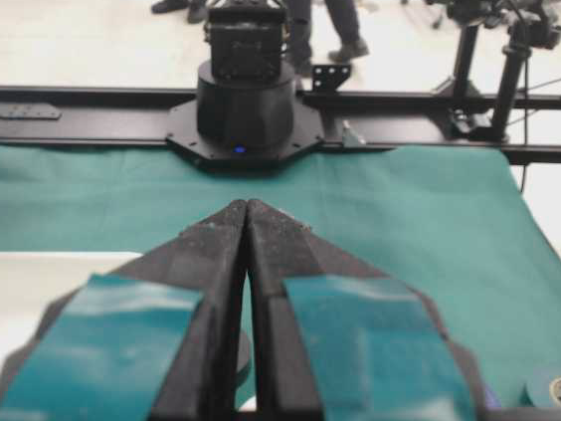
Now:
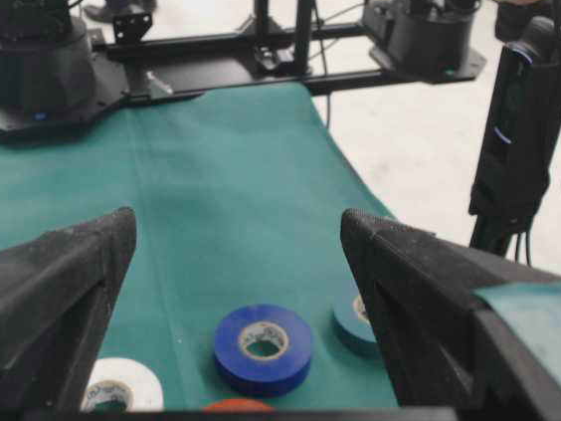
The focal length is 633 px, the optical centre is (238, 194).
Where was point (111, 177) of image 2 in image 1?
[300, 216]
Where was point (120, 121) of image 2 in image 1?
[312, 165]
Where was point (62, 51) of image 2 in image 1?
[268, 92]
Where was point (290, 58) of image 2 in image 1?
[488, 123]
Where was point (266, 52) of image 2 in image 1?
[460, 115]
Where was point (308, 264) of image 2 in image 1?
[497, 335]
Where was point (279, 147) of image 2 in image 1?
[470, 211]
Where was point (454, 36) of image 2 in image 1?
out of view
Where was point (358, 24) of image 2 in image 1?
out of view
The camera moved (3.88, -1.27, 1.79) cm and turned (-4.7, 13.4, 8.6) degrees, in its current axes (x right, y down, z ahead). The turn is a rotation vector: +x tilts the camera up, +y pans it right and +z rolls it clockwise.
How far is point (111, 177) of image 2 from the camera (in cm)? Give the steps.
Match in image 1: (300, 216)
Lens distortion: small
Corrected for the turn = (300, 216) rotated by (4.7, -13.4, -8.6) degrees = (150, 166)
Parallax in x = 150 - 111 = 39 px
Pixels from centre = 150 - 238 = -88 px
Depth = (focal length × move right - pixels from centre × move ahead) / parallax = (633 × 3.88 - (-88) × 1.79) / 39 = (2456.04 - (-157.52)) / 39 = 2613.56 / 39 = 67.0 cm
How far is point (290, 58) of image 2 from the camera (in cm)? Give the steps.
Match in image 1: (488, 123)
Lens distortion: small
Corrected for the turn = (488, 123) rotated by (4.7, -13.4, -8.6) degrees = (315, 51)
Parallax in x = 315 - 290 = 25 px
Pixels from centre = 315 - 238 = 77 px
Depth = (focal length × move right - pixels from centre × move ahead) / parallax = (633 × 3.88 - 77 × 1.79) / 25 = (2456.04 - 137.83) / 25 = 2318.21 / 25 = 92.7 cm
